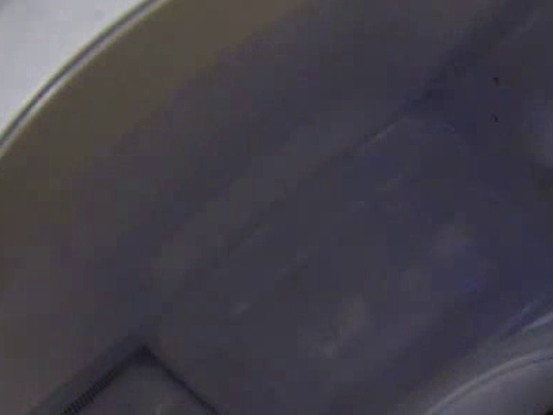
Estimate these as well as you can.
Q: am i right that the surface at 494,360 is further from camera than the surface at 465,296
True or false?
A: false
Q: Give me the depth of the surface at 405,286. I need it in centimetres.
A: 27.2 cm
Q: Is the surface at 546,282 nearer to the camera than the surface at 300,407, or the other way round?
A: the surface at 546,282
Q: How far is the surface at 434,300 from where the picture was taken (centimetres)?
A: 27.1 cm
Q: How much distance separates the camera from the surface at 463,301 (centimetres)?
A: 26.4 cm
